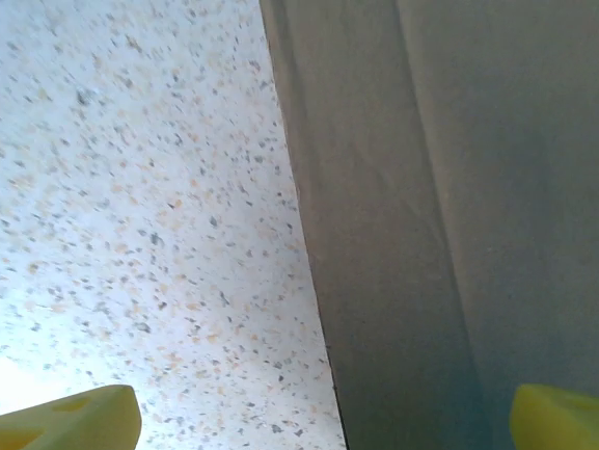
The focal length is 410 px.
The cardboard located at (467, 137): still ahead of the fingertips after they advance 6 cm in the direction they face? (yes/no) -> yes
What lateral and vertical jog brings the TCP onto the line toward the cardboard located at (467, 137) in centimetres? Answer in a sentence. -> Centering the claw on the cardboard located at (467, 137) means moving it 6.4 cm right and 3.9 cm up.
